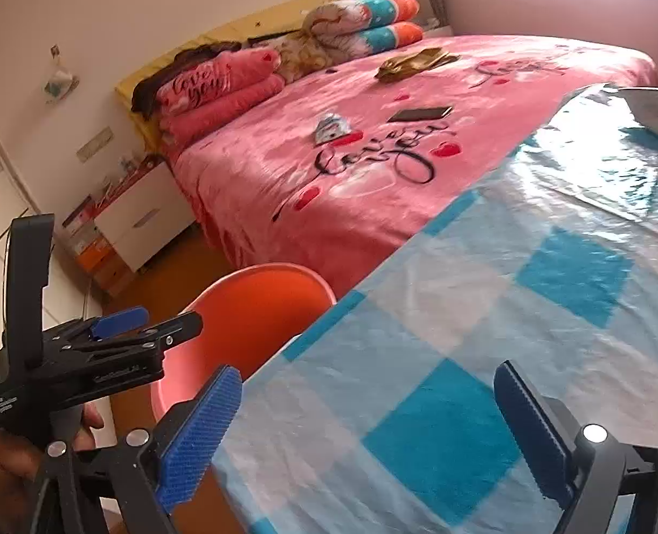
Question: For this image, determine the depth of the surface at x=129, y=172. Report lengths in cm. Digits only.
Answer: 170.8

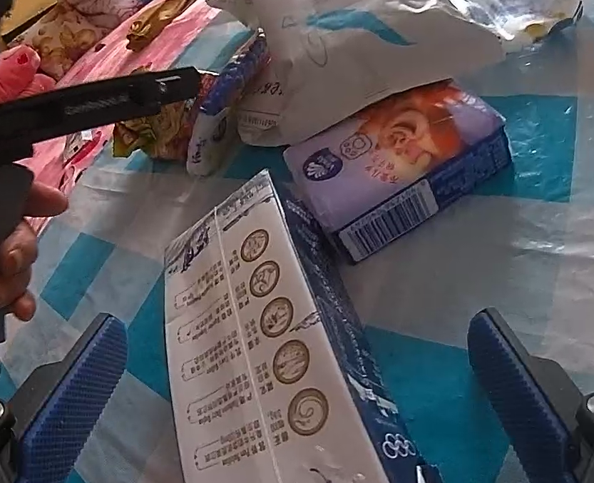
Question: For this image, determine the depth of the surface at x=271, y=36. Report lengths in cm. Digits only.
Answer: 18.8

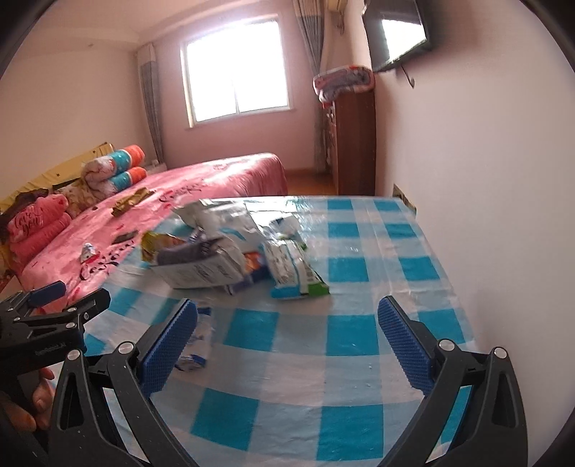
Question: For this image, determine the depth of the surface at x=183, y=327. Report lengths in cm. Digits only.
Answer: 9.1

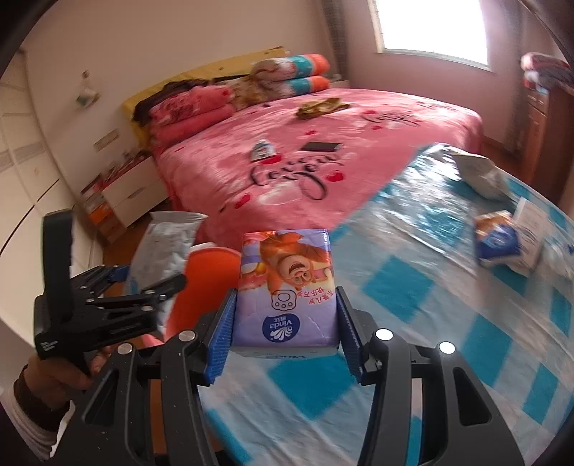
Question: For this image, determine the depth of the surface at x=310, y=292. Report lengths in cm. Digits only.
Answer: 10.8

